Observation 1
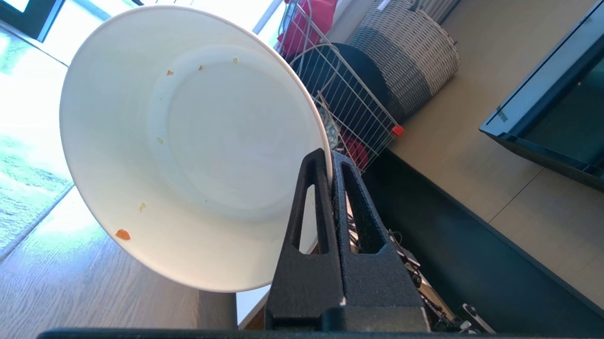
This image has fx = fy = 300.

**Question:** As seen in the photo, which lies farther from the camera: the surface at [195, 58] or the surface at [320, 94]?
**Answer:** The surface at [320, 94]

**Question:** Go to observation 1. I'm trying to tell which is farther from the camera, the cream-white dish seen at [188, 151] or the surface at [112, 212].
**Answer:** The cream-white dish seen at [188, 151]

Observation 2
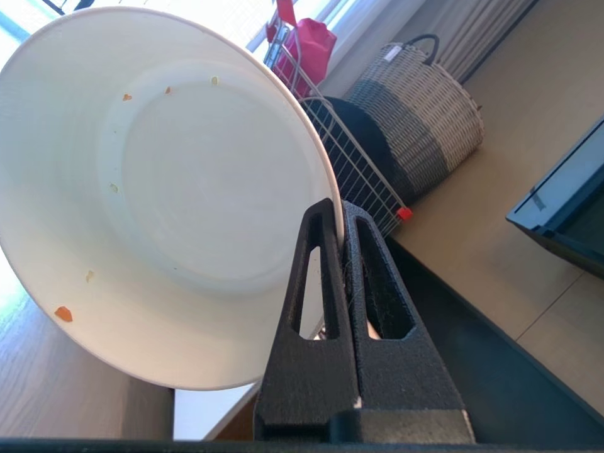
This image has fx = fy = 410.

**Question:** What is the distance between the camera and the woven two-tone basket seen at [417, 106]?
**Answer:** Approximately 105.0 centimeters

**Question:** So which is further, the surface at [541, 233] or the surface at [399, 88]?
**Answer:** The surface at [399, 88]

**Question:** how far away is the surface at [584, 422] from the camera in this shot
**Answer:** Approximately 63.1 centimeters

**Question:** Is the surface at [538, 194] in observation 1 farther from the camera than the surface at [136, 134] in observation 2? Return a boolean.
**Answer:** True

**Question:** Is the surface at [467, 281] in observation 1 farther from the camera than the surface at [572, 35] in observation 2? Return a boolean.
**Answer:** False

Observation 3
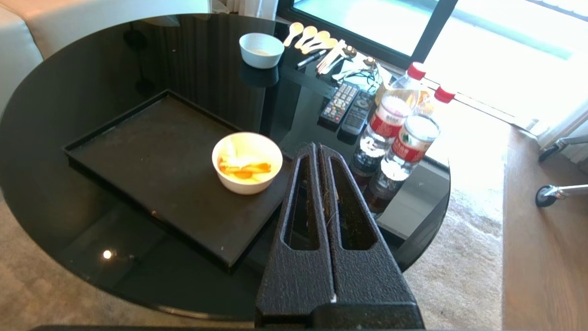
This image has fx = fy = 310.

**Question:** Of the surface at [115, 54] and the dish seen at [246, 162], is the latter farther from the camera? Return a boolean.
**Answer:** False

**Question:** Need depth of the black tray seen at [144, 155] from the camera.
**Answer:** Approximately 54.6 centimeters

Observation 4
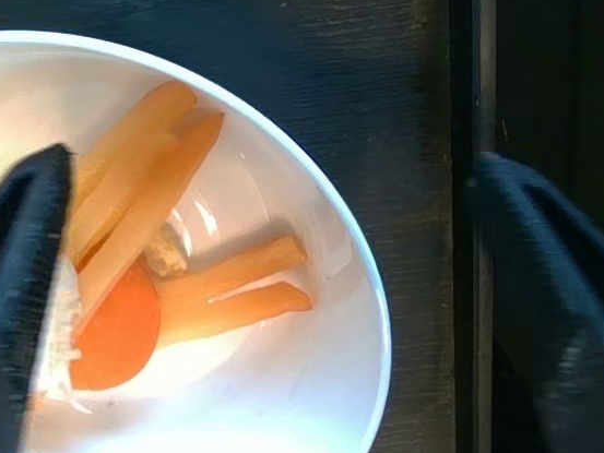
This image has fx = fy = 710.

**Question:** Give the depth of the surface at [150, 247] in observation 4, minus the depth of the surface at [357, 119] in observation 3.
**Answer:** -58.4 centimeters

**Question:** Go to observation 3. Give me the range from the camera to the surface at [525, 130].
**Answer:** Approximately 173.6 centimeters

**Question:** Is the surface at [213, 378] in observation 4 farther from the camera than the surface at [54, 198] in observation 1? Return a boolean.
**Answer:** False

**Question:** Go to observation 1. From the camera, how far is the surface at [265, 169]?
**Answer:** Approximately 15.8 centimeters

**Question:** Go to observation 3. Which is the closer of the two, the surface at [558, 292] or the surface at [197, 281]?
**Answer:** The surface at [197, 281]

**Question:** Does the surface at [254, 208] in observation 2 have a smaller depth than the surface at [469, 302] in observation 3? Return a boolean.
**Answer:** True

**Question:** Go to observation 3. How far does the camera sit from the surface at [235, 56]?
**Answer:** Approximately 84.5 centimeters

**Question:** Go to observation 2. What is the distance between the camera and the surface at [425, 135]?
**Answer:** Approximately 105.5 centimeters

